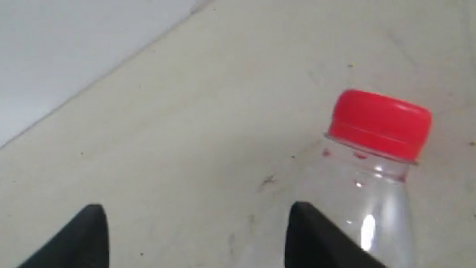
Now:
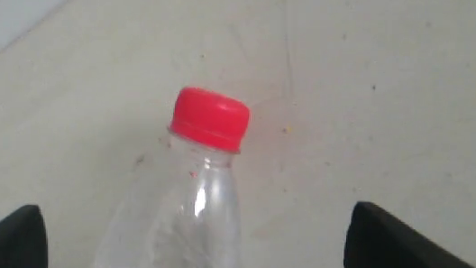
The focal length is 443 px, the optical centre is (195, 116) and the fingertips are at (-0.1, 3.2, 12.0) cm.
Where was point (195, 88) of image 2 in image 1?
[361, 91]
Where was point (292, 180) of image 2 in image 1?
out of view
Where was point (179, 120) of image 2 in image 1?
[343, 123]
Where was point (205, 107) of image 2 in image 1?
[379, 108]
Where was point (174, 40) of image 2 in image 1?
[312, 51]
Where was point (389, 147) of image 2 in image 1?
out of view
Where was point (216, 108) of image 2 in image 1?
[394, 109]
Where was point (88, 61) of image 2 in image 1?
[206, 79]
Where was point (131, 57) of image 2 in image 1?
[257, 72]
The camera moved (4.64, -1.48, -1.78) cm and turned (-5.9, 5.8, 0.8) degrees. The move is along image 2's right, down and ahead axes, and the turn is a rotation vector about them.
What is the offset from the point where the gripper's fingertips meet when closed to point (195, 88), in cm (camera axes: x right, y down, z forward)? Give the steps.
In image 1: (361, 91)
Lens distortion: small
Corrected for the turn = (361, 91) rotated by (5.9, -5.8, -0.8) degrees = (312, 44)
Disparity in x = 312 − 195 = 117 px
Pixels from centre = 312 − 195 = 117 px
Depth = (focal length × move right − pixels from centre × move ahead) / disparity = (443 × 4.64 − 117 × (-1.78)) / 117 = (2055.52 − (-208.26)) / 117 = 2263.78 / 117 = 19.3 cm
Right of the camera = (x − centre x) × depth / focal length = (195 − 195) × 19.3 / 443 = 0.0 cm
Down from the camera = (y − centre y) × depth / focal length = (88 − 116) × 19.3 / 443 = -1.2 cm
From the fingertips = (right, down, depth) − fingertips = (0.0, -1.2, 19.3) − (-0.1, 3.2, 12.0) = (0.1, -4.4, 7.3) cm
If I closed now, would that point be between the fingertips? no
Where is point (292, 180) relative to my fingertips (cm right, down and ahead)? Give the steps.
In image 1: out of view, so can't triangulate
Depth by eye ≈ 19.2 cm
Right of the camera = (x − centre x) × depth / focal length = (292 − 195) × 19.2 / 443 = 4.2 cm
Down from the camera = (y − centre y) × depth / focal length = (180 − 116) × 19.2 / 443 = 2.8 cm
From the fingertips = (right, down, depth) − fingertips = (4.2, 2.8, 19.2) − (-0.1, 3.2, 12.0) = (4.3, -0.4, 7.2) cm
If I closed now, would that point be between the fingertips? no
